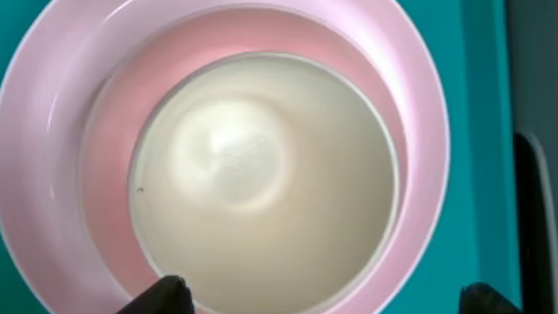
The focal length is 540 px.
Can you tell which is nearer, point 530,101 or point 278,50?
point 278,50

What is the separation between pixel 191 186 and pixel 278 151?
0.132 feet

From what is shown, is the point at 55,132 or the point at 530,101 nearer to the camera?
the point at 55,132

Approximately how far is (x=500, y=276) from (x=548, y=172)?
0.200 ft

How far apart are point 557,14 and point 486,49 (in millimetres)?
39

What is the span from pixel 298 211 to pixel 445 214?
79 millimetres

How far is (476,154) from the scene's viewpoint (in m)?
0.267

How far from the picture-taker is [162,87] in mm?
200

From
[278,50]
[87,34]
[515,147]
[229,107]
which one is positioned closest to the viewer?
[278,50]

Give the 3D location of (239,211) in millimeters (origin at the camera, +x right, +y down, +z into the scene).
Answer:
(-17, 23, 243)

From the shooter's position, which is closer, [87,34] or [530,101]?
[87,34]

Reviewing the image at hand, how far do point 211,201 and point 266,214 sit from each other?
0.082 feet

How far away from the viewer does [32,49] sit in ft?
0.668

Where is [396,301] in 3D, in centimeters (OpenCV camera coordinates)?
(5.8, 7.1, 27.0)

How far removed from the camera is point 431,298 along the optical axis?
0.898ft

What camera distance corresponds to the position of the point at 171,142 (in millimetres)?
231

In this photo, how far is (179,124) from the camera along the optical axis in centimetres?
23.1

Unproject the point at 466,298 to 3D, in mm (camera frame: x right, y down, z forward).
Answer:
(32, 24, 92)

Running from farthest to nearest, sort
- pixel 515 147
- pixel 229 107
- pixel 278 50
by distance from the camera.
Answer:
pixel 515 147 → pixel 229 107 → pixel 278 50

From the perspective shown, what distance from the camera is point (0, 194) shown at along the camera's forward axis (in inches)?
8.04

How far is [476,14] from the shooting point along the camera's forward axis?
254mm

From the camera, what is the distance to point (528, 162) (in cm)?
25.3
